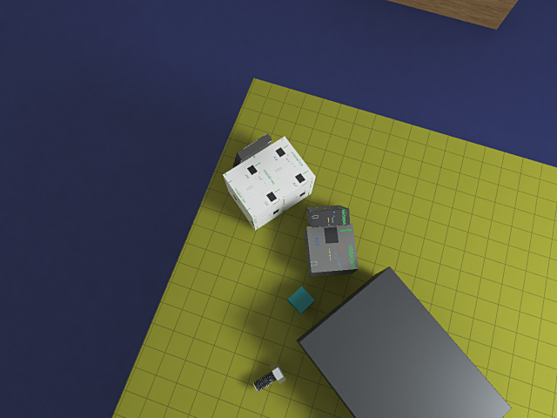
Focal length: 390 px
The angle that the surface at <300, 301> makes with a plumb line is 90°.
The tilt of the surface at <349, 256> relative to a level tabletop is 0°.
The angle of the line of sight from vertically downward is 17°.
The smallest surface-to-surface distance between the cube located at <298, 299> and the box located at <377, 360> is 1 inch.
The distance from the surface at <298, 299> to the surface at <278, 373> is 4 inches.
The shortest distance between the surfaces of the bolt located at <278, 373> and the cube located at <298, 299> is 3 inches.
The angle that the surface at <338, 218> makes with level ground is 22°.
